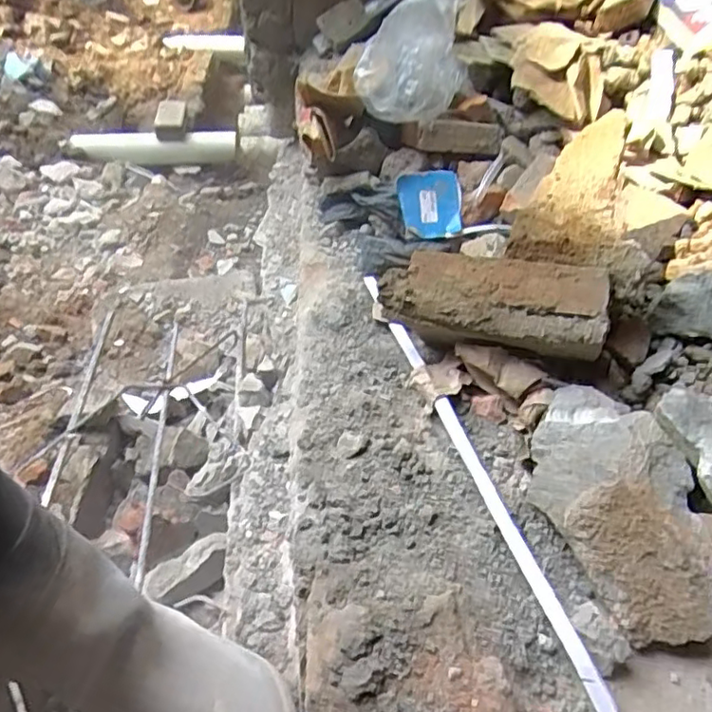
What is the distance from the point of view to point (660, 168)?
750 millimetres

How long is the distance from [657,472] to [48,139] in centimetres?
242.0

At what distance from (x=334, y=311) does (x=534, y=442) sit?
28.1 cm

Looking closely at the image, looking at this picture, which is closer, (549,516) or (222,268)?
(549,516)

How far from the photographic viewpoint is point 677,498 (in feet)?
1.62

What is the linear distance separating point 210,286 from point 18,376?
0.53m

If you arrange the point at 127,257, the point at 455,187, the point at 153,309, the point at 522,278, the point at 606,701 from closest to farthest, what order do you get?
the point at 606,701, the point at 522,278, the point at 455,187, the point at 153,309, the point at 127,257

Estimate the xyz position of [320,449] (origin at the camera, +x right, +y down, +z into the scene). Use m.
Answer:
(-0.033, 0.087, 0.571)

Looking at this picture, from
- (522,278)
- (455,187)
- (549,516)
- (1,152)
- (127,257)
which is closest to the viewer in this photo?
(549,516)

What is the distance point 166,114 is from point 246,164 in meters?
0.41

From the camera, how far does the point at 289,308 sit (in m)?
1.09

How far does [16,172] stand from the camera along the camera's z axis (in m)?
2.06

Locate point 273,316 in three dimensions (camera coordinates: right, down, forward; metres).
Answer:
(-0.148, -0.071, 1.098)

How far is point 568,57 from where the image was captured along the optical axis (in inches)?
31.26

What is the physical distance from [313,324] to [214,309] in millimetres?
1018

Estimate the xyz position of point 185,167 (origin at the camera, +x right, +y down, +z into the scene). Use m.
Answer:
(-0.676, -0.748, 2.410)

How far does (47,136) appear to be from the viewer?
2275 millimetres

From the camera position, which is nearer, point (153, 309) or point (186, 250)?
point (153, 309)

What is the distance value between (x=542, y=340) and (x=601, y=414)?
8.3 cm

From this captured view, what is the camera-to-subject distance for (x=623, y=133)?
22.49 inches

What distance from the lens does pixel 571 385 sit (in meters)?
0.58

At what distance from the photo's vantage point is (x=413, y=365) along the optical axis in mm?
627

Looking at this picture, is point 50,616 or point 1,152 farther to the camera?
point 1,152
